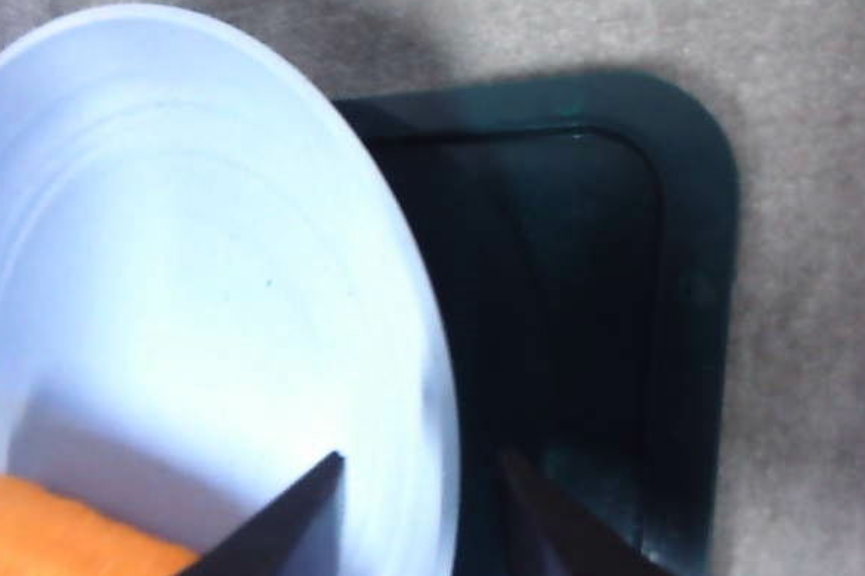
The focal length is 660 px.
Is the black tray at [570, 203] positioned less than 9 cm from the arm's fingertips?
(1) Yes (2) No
(1) Yes

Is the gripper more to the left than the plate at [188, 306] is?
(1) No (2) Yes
(1) No

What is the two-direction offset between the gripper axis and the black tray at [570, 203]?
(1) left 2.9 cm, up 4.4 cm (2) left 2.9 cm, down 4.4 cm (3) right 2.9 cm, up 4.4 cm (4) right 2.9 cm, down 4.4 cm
(3) right 2.9 cm, up 4.4 cm

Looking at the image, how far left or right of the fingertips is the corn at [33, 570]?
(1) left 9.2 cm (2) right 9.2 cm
(1) left 9.2 cm

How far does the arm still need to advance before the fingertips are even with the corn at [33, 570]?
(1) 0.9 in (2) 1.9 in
(1) 0.9 in

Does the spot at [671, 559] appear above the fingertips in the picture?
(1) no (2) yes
(1) no

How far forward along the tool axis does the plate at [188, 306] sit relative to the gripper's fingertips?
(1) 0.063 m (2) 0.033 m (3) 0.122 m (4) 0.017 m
(1) 0.063 m

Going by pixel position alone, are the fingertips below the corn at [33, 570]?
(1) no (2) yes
(1) no

